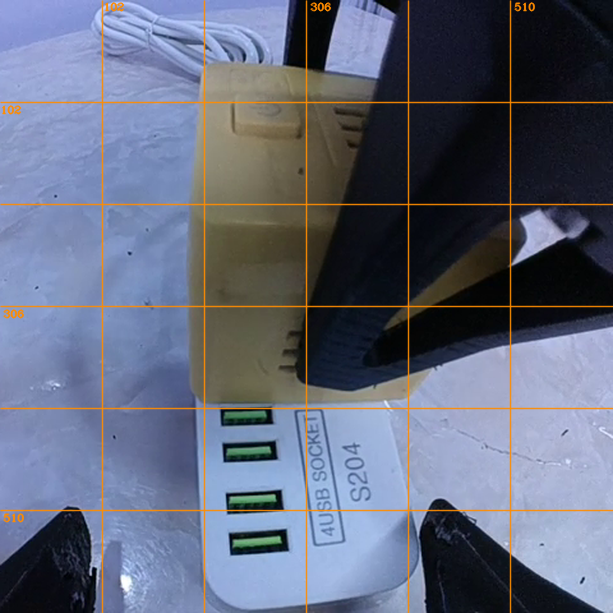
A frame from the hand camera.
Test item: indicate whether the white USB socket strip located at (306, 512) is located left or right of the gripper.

right

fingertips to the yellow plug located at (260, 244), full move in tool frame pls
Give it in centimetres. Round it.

right 0 centimetres / up 7 centimetres / forward 0 centimetres

